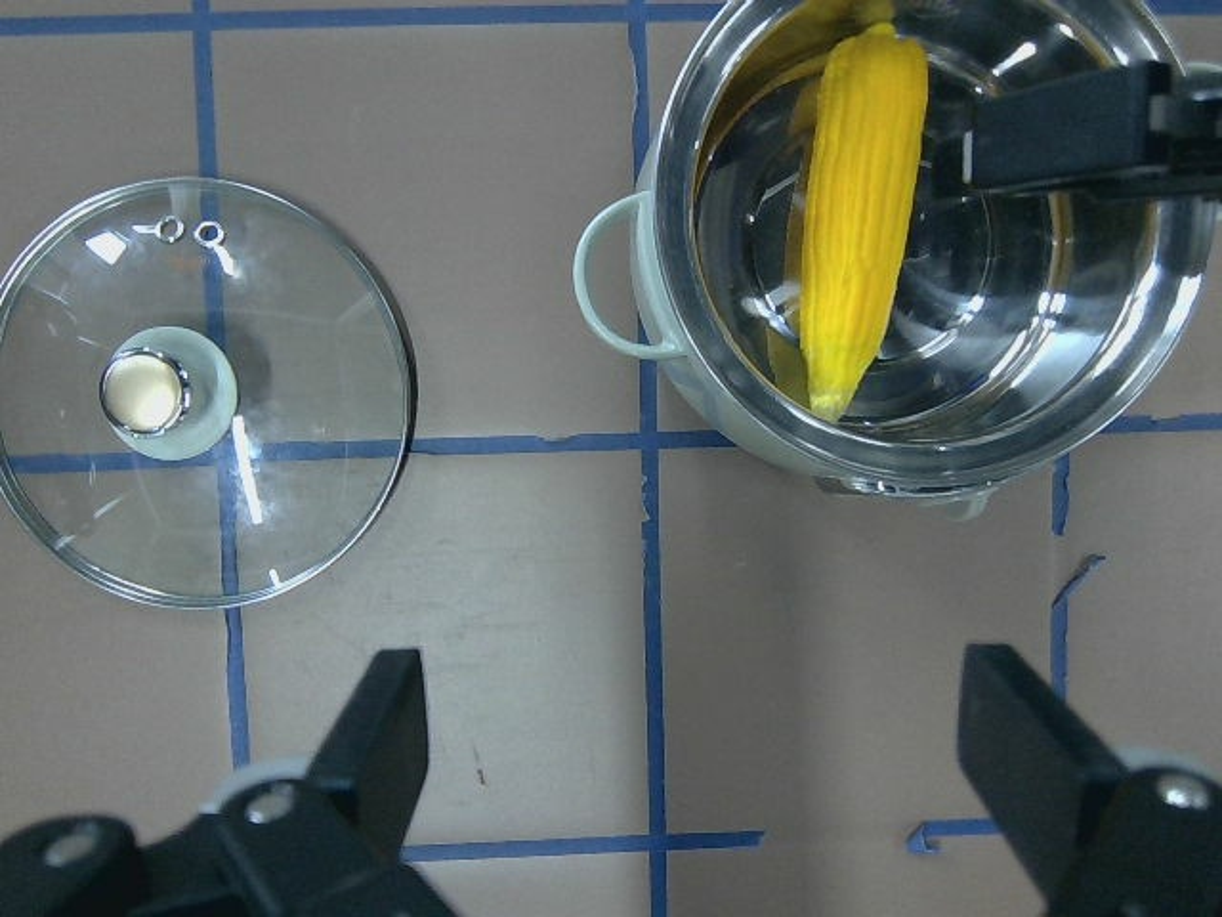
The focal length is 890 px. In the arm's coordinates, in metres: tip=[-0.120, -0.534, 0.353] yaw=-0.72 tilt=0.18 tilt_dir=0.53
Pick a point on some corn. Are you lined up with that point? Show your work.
Corn: at (875, 77)
Where the gripper would land: (628, 500)
Error right in the image ≈ 0.112 m
Error up in the image ≈ 0.200 m
Image right, in the arm's axes = (cos(yaw), sin(yaw)) = (cos(-0.72), sin(-0.72)) = (0.752, -0.659)
Image up, in the arm's axes = (-sin(yaw), cos(yaw)) = (0.659, 0.752)
Move = error right × image right + error up × image up = 0.112 × (0.752, -0.659) + 0.200 × (0.659, 0.752) = (0.216, 0.077) m
New position = tip + move = (-0.120, -0.534) + (0.216, 0.077) = (0.096, -0.457) m
Length of the move = √(0.216² + 0.077²) = 0.229 m
Lined up (within 0.02 m)? 0.229 ≥ 0.02, so no
